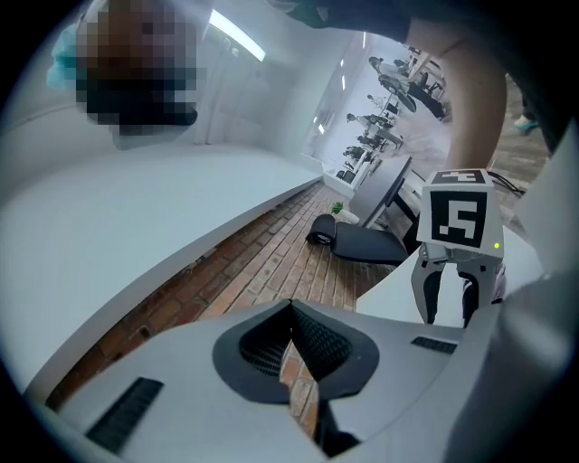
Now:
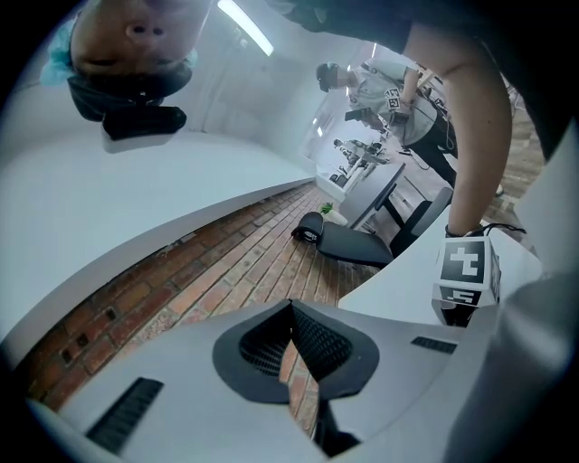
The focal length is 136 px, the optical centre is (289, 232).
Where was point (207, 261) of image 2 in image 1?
[230, 273]
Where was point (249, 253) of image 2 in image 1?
[268, 262]
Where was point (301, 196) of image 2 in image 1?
[311, 198]
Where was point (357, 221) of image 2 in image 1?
[369, 218]
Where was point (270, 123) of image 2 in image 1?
[271, 127]
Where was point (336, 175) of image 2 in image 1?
[343, 171]
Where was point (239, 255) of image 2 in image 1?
[259, 264]
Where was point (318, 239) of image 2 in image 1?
[332, 241]
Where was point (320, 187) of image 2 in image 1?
[328, 186]
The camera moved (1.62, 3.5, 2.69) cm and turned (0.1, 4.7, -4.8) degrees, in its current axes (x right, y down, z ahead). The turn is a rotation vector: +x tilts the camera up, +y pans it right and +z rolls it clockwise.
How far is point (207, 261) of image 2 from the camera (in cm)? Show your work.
Match in image 1: (230, 273)
Lens distortion: too large to triangulate
Depth ≈ 44.1 cm
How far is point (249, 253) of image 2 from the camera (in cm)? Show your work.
Match in image 1: (268, 262)
Lens distortion: small
Without the rotation = (268, 262) rotated by (-0.1, -4.7, 4.8) degrees = (254, 260)
Parallax in y = 260 - 253 = 7 px, too small to triangulate
Depth ≈ 57.3 cm
